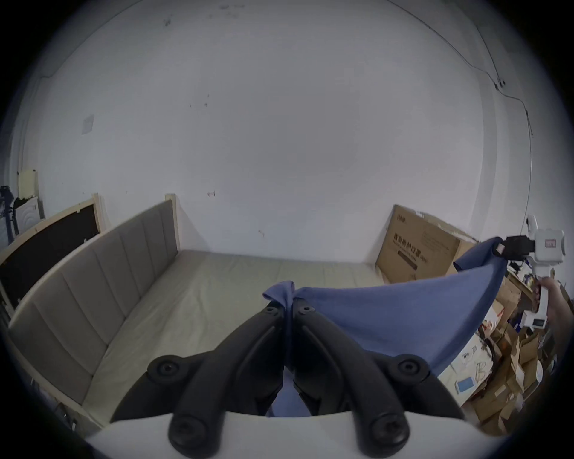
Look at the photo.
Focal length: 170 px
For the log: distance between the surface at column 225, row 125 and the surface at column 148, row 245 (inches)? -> Looks like 30.6 inches.
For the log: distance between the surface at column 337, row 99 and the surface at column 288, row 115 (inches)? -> Looks like 12.8 inches.
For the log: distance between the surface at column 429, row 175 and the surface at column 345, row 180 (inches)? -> Looks like 31.0 inches.
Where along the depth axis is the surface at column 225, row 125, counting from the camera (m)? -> Approximately 0.822 meters.
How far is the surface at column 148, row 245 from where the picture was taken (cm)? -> Roughly 67.6 centimeters.
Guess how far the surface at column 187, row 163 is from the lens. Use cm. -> The depth is 87.8 centimeters.
